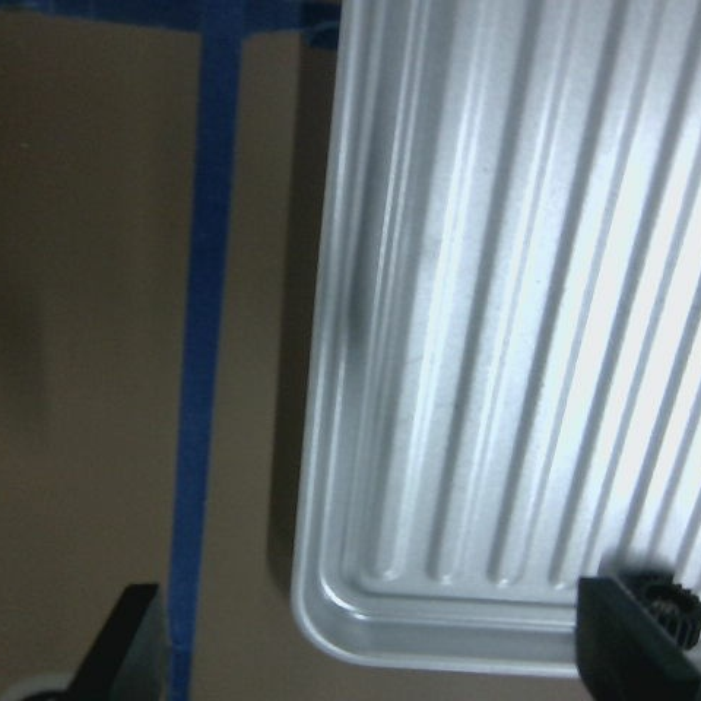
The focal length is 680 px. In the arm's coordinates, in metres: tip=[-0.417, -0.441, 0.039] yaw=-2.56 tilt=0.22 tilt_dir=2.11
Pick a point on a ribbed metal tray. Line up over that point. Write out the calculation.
Ribbed metal tray: pixel (544, 380)
Going straight down, the gripper lands at: (355, 482)
Gap right in the image ~ 0.054 m
Gap up in the image ~ 0.033 m
Image right, in the arm's axes = (cos(yaw), sin(yaw)) = (cos(-2.56), sin(-2.56)) = (-0.836, -0.549)
Image up, in the arm's axes = (-sin(yaw), cos(yaw)) = (0.549, -0.836)
Move = gap right * image right + gap up * image up = 0.054 * (-0.836, -0.549) + 0.033 * (0.549, -0.836) = (-0.027, -0.057) m
Target = tip + move = (-0.417, -0.441) + (-0.027, -0.057) = (-0.444, -0.498) m
Distance to move = sqrt((-0.027)**2 + (-0.057)**2) = 0.063 m
Lined up to begin with (within 0.02 m)? 0.063 >= 0.02, so no
